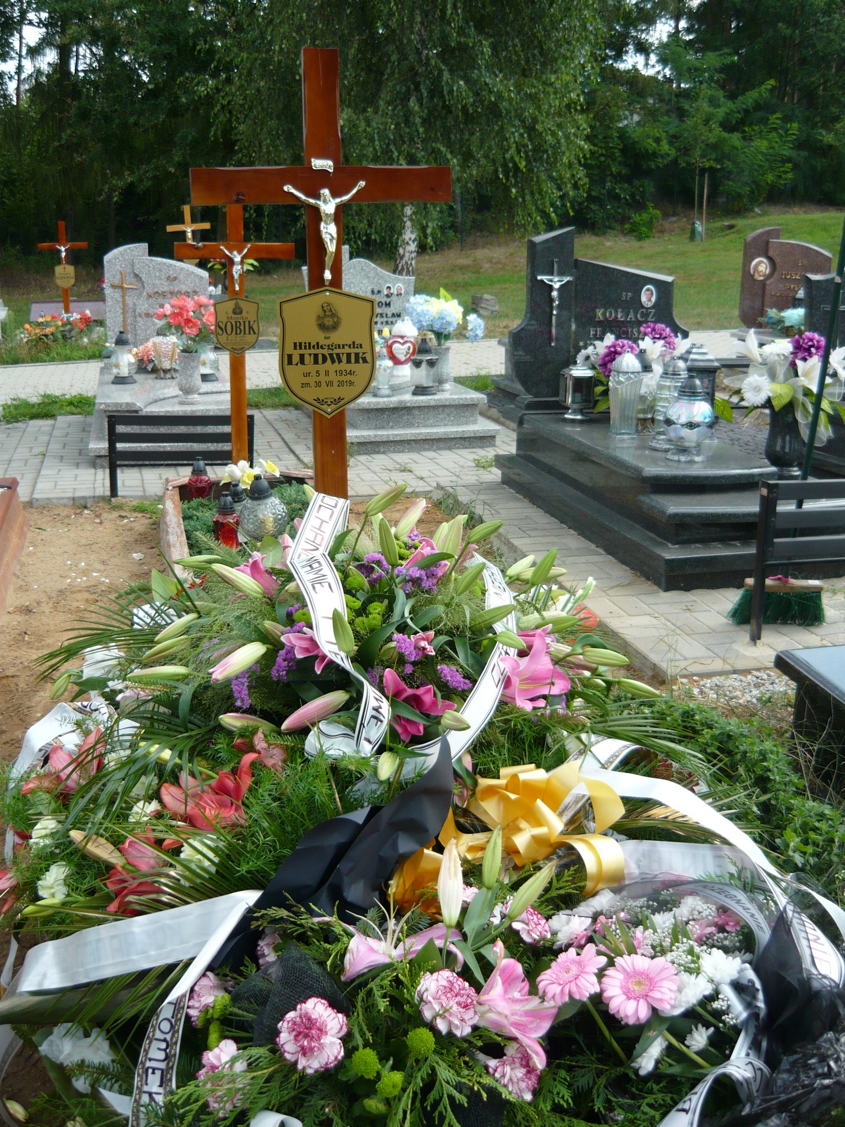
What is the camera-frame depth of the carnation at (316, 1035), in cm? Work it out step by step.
Edge pixels: (345, 1014), (298, 1070)
True span across the line of sight ≈ 8.1 cm
Span in pixels = √((345 − 298)² + (1070 − 1014)²) = 73 px
Focal length ≈ 1070 px
Distance from the camera = focal length × true span / span in pixels = 1070 × 8.1 / 73 = 118.7 cm
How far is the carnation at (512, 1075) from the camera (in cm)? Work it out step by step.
Edge pixels: (488, 1058), (530, 1102)
True span across the line of sight ≈ 6.7 cm
Span in pixels = √((530 − 488)² + (1102 − 1058)²) = 61 px
Distance from the camera = focal length × true span / span in pixels = 1070 × 6.7 / 61 = 117.5 cm
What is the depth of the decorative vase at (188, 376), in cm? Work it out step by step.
Edge pixels: (189, 352), (189, 403)
True span across the line of sight ≈ 31.4 cm
Span in pixels = 403 − 352 = 51 px
Distance from the camera = focal length × true span / span in pixels = 1070 × 31.4 / 51 = 658.8 cm
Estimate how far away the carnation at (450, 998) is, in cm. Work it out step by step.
Edge pixels: (445, 968), (445, 1033)
True span across the line of sight ≈ 7.6 cm
Span in pixels = 1033 − 968 = 65 px
Distance from the camera = focal length × true span / span in pixels = 1070 × 7.6 / 65 = 125.1 cm
